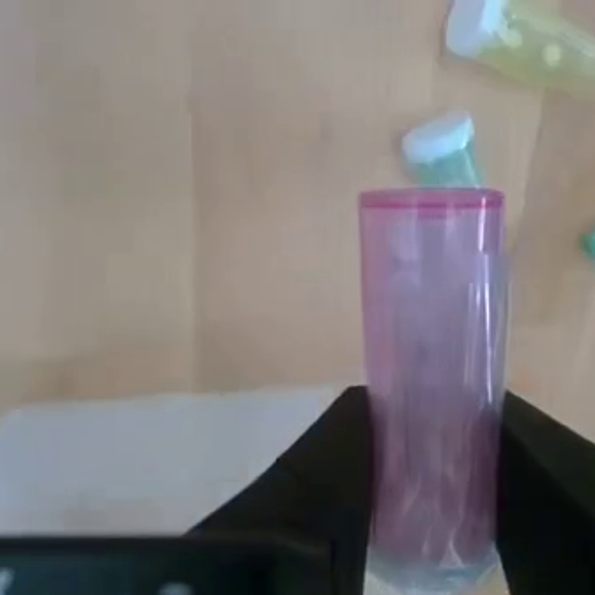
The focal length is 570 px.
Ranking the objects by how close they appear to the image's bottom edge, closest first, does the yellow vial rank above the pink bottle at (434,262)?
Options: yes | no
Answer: no
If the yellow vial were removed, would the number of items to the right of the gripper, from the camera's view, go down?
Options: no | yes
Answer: yes
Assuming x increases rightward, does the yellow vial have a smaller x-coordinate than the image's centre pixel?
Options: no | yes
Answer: no
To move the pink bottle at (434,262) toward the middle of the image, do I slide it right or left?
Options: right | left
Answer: left
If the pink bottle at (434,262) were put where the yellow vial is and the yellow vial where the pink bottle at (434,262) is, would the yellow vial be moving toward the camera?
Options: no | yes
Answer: yes
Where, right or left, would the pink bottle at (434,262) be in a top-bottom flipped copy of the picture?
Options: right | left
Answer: right
